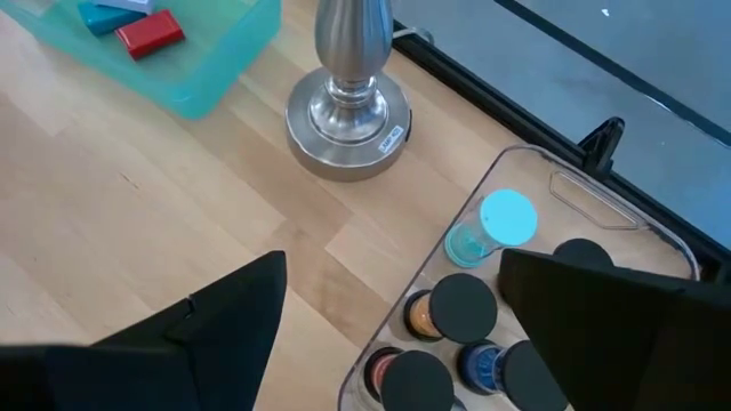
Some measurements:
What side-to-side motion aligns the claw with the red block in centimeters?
24.5cm left
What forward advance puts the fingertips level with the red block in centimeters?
35.4cm
